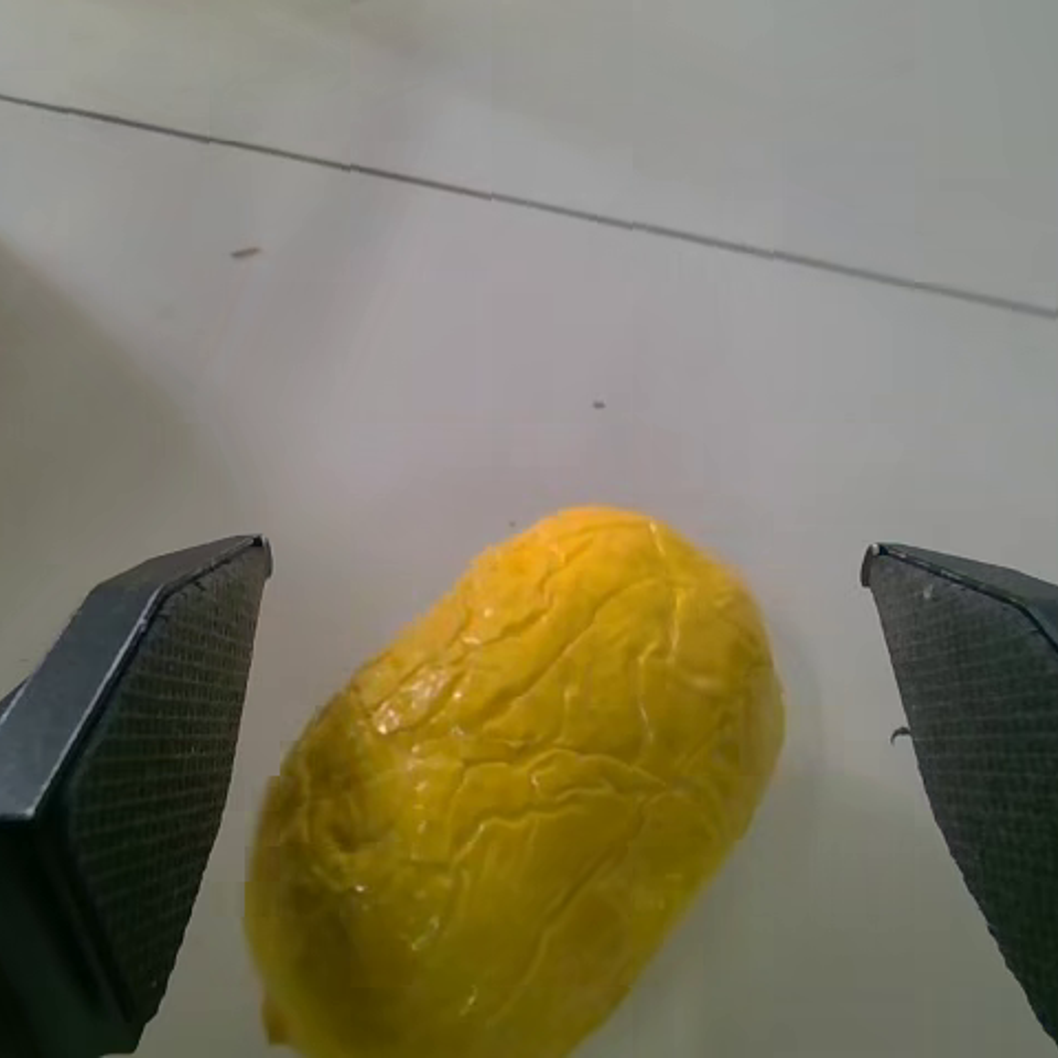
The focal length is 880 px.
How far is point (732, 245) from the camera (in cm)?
20.4
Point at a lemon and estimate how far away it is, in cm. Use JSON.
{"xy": [494, 825], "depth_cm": 8.1}
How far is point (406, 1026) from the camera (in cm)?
7.7
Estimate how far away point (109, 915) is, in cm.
6.2
